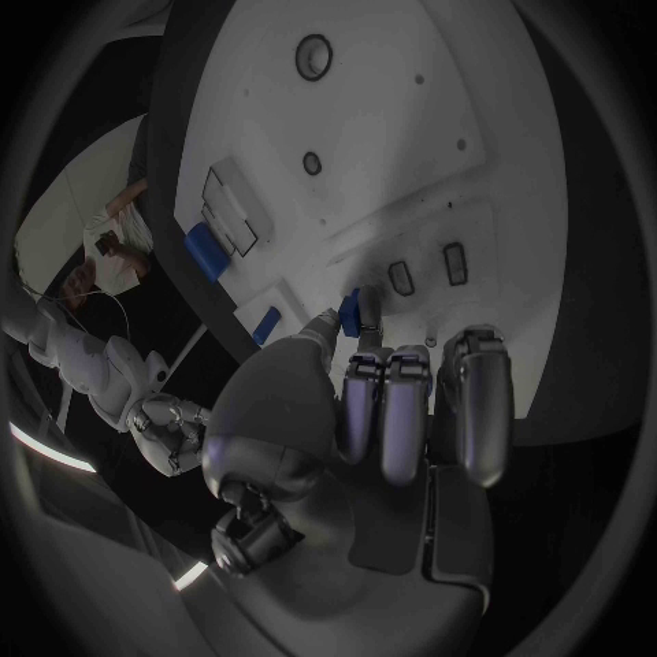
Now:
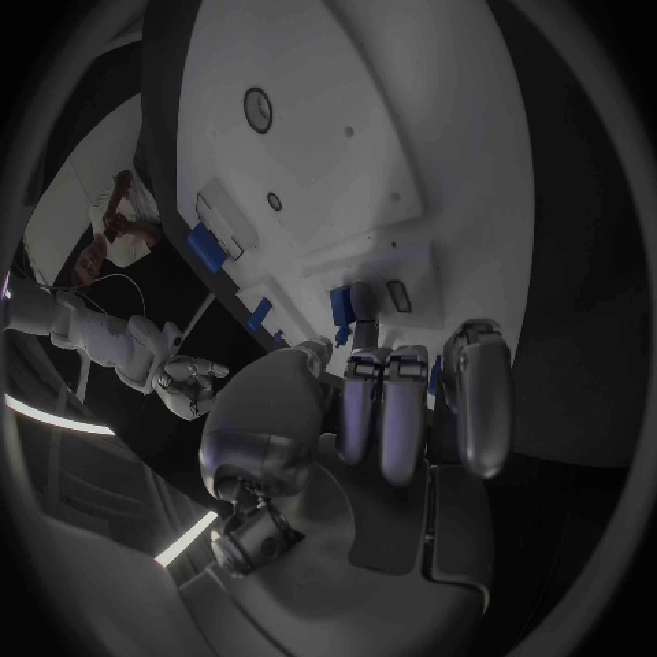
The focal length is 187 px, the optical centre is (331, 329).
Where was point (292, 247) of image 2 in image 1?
[324, 222]
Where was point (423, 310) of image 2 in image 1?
[481, 278]
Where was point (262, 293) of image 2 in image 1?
[269, 301]
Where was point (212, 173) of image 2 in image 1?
[228, 150]
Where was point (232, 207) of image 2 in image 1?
[246, 188]
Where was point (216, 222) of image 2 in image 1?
[226, 208]
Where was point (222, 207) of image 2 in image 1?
[236, 186]
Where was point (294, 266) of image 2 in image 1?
[318, 256]
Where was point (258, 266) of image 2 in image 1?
[267, 268]
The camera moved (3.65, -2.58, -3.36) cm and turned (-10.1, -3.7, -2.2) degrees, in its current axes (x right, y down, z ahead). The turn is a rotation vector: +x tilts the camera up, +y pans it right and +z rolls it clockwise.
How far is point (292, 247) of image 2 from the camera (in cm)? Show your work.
Match in image 1: (324, 222)
Lens distortion: too large to triangulate
Estimated depth ~ 14.1 cm
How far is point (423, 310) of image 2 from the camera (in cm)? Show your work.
Match in image 1: (481, 278)
Lens distortion: too large to triangulate
Estimated depth ~ 11.0 cm
